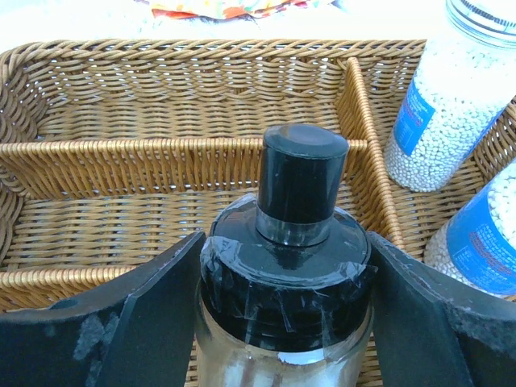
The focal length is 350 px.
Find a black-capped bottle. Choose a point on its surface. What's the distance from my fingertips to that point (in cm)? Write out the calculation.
Where the fingertips would meet: at (283, 240), depth ~ 14.9 cm
Black-capped bottle: at (301, 173), depth ~ 9.1 cm
Forward = object depth - fingertip depth = 9.1 - 14.9 = -5.8 cm
Right of the fingertips ~ 0.5 cm
Down from the fingertips ~ -2.4 cm
Distance = sqrt(forward**2 + right**2 + down**2) = sqrt((-5.8)**2 + 0.5**2 + (-2.4)**2) = 6.3 cm
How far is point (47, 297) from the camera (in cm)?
20.3
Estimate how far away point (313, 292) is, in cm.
8.4
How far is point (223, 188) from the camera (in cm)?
27.2
